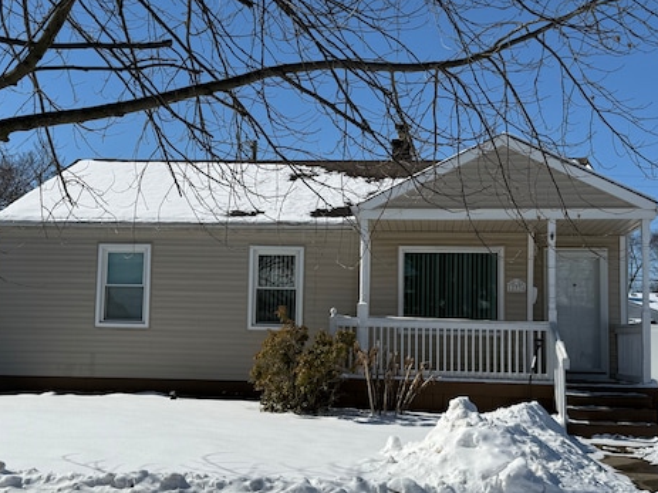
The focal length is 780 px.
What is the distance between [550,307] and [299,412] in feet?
13.7

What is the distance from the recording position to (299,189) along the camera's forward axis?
1546cm

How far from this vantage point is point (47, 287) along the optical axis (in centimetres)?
1423

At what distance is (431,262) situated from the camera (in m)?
13.9

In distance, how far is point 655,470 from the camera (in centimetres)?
809

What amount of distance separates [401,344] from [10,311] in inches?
289

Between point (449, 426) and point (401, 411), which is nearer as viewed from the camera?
point (449, 426)

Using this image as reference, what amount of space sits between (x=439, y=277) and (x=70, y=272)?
265 inches

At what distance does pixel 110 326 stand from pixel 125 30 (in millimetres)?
10261

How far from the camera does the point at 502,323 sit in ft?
40.0

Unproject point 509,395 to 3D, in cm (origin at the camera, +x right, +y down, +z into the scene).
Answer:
(277, 229, 1198)

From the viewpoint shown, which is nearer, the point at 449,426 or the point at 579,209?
the point at 449,426

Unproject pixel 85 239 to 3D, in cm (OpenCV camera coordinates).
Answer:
(-448, -13, 1427)

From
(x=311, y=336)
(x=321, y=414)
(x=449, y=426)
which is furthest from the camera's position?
(x=311, y=336)

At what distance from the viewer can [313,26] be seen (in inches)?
180

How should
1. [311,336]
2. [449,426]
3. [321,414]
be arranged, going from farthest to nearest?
1. [311,336]
2. [321,414]
3. [449,426]

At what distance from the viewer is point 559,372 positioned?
11.2 metres

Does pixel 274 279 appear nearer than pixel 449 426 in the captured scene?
No

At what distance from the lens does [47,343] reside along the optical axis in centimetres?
1419

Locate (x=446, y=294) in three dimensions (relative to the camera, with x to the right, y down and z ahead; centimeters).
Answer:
(208, 86, 1382)

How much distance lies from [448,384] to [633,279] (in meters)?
35.4

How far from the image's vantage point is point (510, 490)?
19.9 feet

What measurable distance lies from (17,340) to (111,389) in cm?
200
